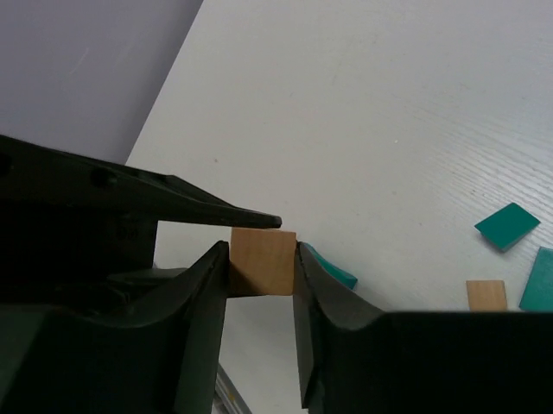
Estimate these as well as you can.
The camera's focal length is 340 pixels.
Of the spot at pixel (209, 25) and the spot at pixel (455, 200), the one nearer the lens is the spot at pixel (455, 200).
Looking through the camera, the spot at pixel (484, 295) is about 25.9 cm away.
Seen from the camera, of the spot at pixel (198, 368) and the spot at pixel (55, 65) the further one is the spot at pixel (55, 65).
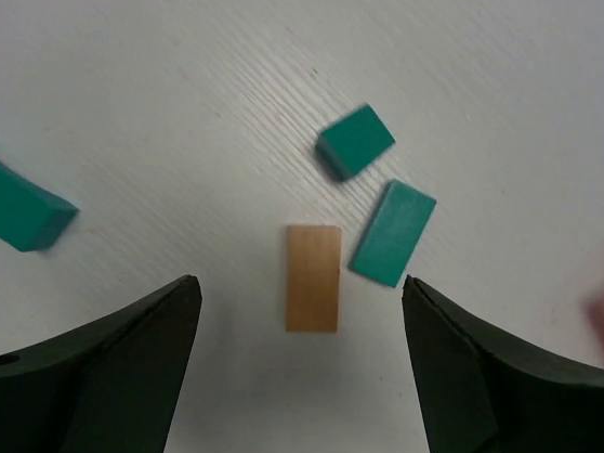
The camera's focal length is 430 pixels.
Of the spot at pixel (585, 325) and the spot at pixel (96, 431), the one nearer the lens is the spot at pixel (96, 431).
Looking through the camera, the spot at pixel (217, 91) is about 21.5 cm away.
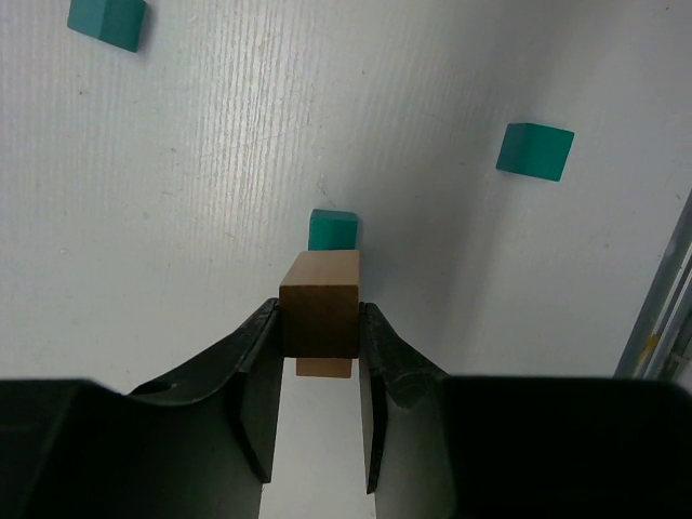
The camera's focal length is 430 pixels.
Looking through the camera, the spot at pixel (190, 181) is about 23.6 cm away.
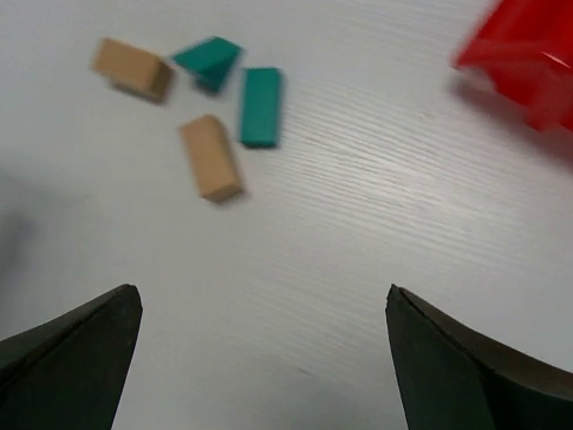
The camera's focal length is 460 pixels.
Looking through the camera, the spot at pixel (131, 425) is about 31.3 cm away.
